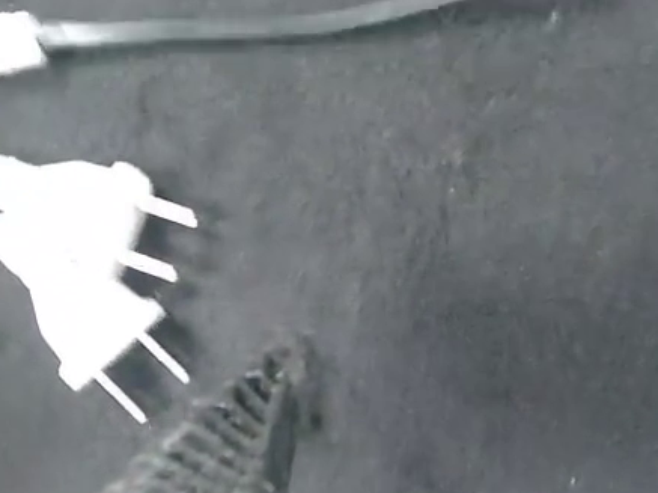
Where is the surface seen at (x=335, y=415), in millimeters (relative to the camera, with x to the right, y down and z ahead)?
(1, 38, 153)

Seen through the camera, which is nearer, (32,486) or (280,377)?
(280,377)

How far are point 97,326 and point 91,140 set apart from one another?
4.4cm

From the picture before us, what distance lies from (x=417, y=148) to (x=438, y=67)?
0.019 meters

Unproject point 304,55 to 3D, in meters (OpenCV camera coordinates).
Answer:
(-0.005, -0.043, 0.158)

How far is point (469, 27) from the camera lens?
0.153m

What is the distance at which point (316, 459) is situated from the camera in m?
0.153

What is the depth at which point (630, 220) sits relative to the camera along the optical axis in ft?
0.477

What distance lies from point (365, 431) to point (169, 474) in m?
0.066

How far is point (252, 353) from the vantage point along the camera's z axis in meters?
0.156

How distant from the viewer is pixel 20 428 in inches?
6.42

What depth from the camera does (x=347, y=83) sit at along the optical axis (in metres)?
0.156

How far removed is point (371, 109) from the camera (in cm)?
15.5

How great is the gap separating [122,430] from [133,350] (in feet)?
0.060

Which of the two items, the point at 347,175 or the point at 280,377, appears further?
the point at 347,175

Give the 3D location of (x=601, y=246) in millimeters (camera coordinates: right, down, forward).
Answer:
(60, 0, 146)

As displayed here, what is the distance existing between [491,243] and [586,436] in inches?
1.84

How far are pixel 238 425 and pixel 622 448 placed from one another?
88 mm

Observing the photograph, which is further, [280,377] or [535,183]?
[535,183]

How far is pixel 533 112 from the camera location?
150 mm

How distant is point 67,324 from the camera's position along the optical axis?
152mm
